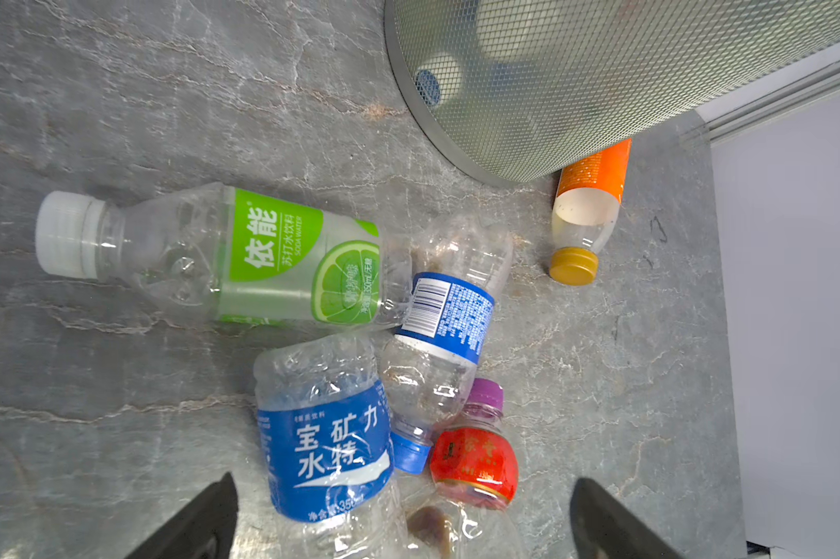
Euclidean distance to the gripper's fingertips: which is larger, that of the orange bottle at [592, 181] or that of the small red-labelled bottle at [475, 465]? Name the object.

the orange bottle

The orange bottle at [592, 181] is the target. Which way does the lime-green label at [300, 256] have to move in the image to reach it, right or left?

right

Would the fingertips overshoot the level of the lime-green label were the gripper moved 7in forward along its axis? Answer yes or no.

yes

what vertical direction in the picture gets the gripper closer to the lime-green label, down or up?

up

